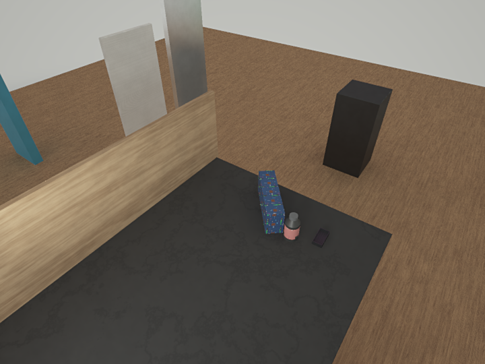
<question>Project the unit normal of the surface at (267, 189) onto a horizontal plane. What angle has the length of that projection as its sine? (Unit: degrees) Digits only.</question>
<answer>0</answer>
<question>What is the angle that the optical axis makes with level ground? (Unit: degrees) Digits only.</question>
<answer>40</answer>
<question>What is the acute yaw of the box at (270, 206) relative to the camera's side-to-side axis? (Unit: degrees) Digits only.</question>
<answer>86</answer>
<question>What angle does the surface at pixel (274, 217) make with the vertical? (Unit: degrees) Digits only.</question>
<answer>2</answer>
